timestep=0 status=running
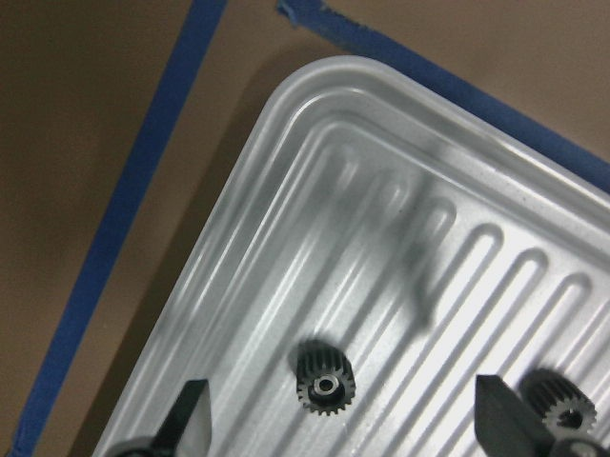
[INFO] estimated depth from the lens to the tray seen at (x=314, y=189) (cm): 15.4
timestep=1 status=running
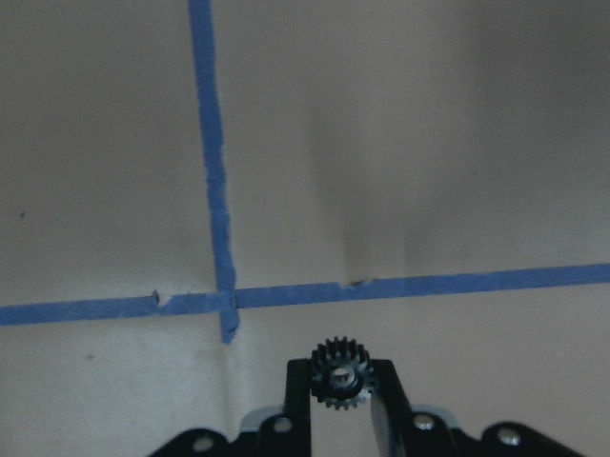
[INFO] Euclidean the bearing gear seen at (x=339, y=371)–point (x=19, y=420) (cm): 18.2
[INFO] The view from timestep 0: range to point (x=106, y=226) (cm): 15.7
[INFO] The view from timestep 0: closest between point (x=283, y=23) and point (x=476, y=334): point (x=283, y=23)
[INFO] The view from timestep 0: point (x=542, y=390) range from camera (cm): 16.9
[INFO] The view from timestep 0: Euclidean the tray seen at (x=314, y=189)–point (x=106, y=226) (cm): 7.5
